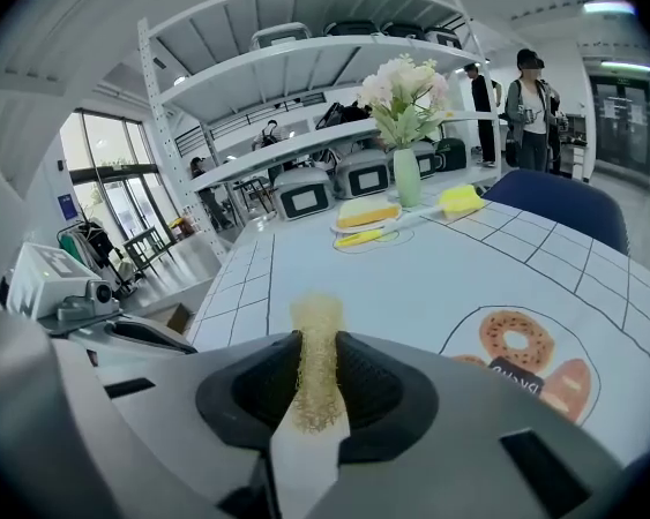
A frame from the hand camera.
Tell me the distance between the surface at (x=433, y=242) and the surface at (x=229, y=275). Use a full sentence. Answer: The vector from the surface at (x=433, y=242) to the surface at (x=229, y=275) has a length of 0.382 m.
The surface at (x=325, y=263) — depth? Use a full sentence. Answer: In camera coordinates, the surface at (x=325, y=263) has a depth of 0.271 m.
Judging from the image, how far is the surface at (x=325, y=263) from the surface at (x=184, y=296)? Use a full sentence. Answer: The surface at (x=184, y=296) lies at a distance from the surface at (x=325, y=263) of about 1.924 m.
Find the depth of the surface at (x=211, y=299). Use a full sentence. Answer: Measured from the camera, the surface at (x=211, y=299) is 0.277 m away.
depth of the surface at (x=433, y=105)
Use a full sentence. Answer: The distance from the camera to the surface at (x=433, y=105) is 0.201 m.
